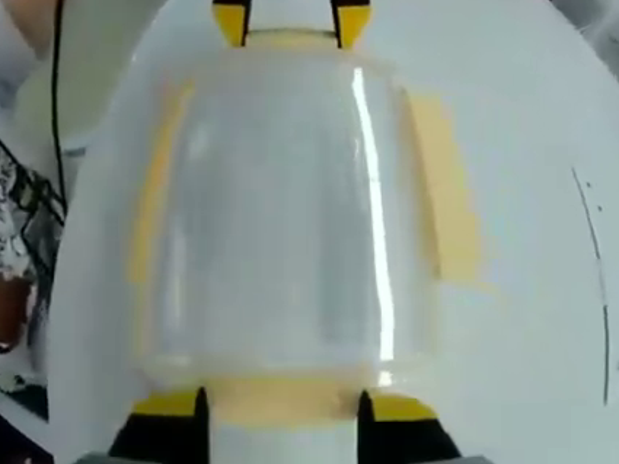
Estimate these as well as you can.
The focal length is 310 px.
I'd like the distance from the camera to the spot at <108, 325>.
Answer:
18.5cm.
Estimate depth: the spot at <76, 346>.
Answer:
17.6cm.
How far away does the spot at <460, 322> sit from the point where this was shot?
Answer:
20.3cm.
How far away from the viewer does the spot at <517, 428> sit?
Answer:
17.2cm.
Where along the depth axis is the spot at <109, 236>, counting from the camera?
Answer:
21.0cm.
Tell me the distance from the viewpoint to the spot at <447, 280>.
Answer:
21.3cm.
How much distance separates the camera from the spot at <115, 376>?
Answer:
17.2cm.
